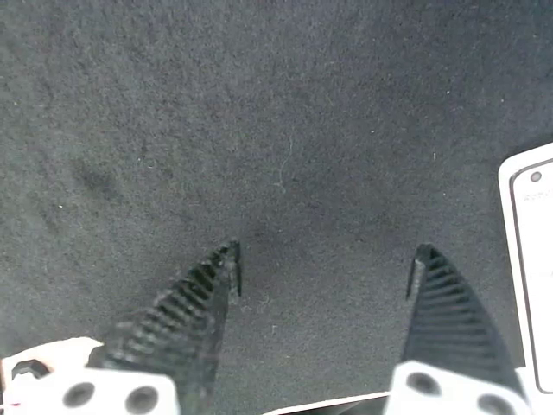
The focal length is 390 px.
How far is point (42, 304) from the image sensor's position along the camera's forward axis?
0.225 metres

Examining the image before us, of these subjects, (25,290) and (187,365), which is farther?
(25,290)

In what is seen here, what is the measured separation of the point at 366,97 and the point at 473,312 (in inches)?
4.05

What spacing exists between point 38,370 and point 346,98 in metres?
0.242

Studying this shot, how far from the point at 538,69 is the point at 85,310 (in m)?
0.254

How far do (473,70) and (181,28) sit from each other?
0.396ft

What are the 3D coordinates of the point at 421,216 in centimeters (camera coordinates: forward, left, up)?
(19.2, -7.3, -0.6)

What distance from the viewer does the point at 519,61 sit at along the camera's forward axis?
0.160 meters

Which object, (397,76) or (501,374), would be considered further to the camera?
(397,76)

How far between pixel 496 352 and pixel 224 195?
0.437 ft

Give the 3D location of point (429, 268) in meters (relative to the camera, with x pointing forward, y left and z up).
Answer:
(0.114, -0.046, -0.019)

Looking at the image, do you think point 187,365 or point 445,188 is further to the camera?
point 445,188

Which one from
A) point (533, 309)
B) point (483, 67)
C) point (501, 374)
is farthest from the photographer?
point (533, 309)

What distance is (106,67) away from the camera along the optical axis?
0.167 meters

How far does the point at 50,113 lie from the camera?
0.581ft

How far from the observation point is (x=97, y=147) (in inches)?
7.21

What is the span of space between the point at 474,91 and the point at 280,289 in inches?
5.22

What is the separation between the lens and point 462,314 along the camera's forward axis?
0.095 m

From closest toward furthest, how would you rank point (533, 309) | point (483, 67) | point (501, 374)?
point (501, 374) < point (483, 67) < point (533, 309)

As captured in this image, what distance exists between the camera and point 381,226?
0.639ft

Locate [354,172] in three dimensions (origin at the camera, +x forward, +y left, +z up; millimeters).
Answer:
(183, -39, 15)

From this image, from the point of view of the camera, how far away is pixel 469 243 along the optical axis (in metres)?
0.197

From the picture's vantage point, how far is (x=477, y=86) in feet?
0.541
